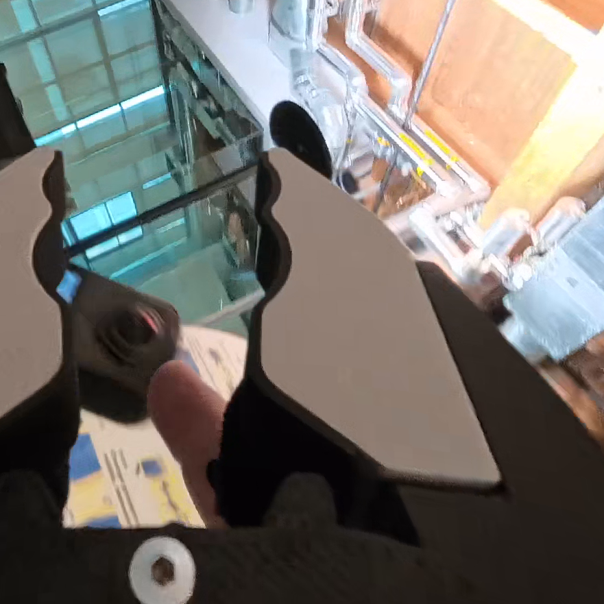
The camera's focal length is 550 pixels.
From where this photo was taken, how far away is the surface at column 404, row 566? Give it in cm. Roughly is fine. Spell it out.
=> six centimetres
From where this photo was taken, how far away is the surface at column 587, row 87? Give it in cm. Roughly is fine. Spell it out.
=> two hundred twenty-four centimetres
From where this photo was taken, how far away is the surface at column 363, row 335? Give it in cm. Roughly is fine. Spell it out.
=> nine centimetres
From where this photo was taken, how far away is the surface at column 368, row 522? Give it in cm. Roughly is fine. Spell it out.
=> eight centimetres
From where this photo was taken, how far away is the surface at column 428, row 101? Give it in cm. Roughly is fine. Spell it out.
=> three hundred eighty-five centimetres
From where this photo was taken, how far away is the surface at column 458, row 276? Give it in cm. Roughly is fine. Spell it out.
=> three hundred two centimetres
